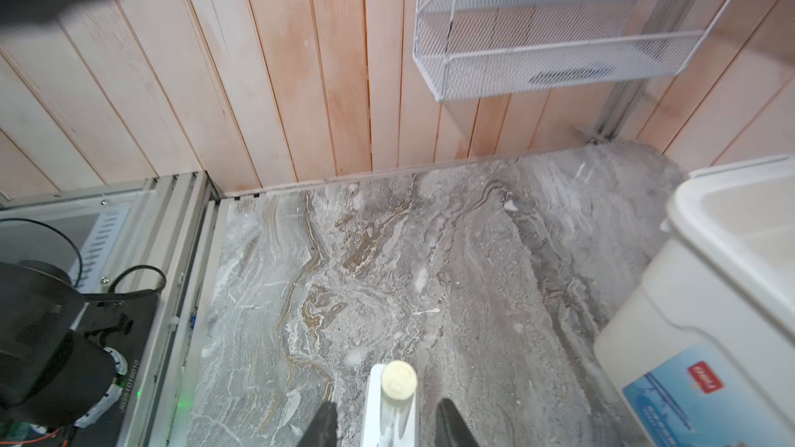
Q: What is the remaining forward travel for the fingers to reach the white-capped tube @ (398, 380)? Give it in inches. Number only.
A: 1.0
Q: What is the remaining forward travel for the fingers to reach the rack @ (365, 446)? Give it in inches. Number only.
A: 2.6
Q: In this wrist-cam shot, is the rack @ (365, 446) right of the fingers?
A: No
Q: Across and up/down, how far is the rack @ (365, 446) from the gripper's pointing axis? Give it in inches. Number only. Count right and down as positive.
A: -0.5, 4.9
